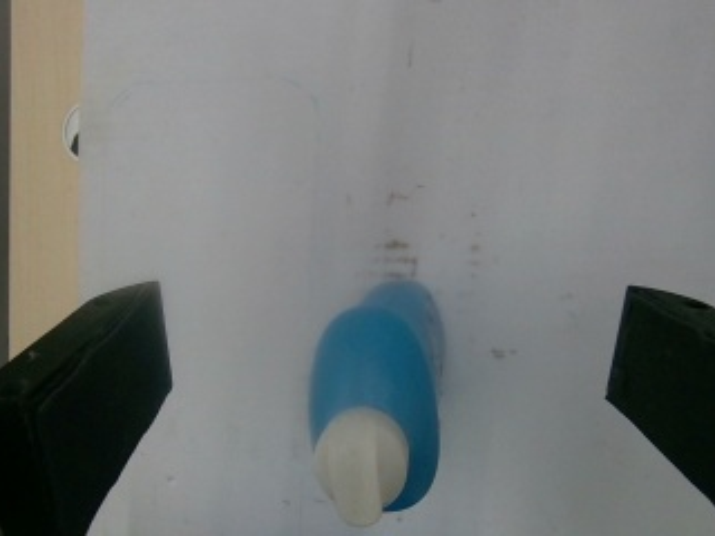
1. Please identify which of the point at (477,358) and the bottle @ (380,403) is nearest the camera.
bottle @ (380,403)
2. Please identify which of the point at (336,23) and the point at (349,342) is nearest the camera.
point at (349,342)
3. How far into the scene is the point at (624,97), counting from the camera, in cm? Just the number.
31.5
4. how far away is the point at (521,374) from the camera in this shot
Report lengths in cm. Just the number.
33.6
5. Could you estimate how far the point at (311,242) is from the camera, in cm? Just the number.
35.7
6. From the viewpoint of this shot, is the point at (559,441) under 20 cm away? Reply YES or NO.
NO
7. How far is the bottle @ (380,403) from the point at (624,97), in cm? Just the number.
26.5
